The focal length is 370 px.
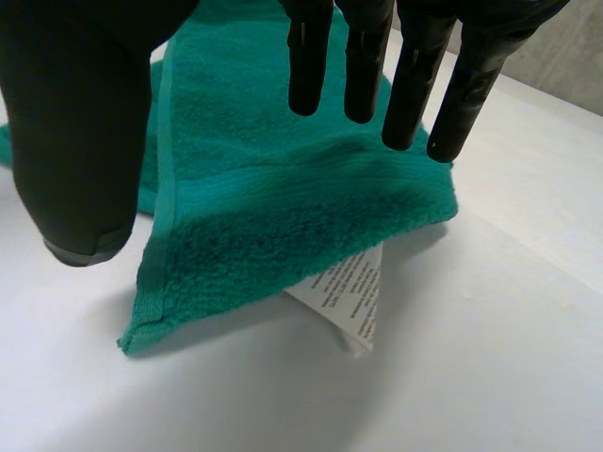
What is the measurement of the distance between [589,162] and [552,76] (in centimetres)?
34.7

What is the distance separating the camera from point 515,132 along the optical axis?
15.39 inches

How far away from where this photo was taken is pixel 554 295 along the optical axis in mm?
191

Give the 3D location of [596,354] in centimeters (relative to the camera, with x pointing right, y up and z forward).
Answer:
(13.7, -6.0, 16.9)

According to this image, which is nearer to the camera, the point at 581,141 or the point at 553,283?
the point at 553,283

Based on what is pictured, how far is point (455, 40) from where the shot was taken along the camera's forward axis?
716 millimetres

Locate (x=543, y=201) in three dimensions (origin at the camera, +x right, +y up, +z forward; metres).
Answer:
(0.182, 0.016, 0.274)

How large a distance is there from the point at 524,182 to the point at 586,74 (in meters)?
0.463

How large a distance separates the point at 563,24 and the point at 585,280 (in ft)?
1.928

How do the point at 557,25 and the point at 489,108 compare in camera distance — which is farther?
the point at 557,25

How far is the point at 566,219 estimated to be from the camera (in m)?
0.258

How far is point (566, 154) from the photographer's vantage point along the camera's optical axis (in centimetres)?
37.1

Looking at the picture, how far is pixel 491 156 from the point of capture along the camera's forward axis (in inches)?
12.51

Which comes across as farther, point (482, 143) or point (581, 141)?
point (581, 141)

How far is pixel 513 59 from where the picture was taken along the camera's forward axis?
65.6 cm

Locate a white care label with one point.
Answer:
[352, 293]

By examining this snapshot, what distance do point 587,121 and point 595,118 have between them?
57mm

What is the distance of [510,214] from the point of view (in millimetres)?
246
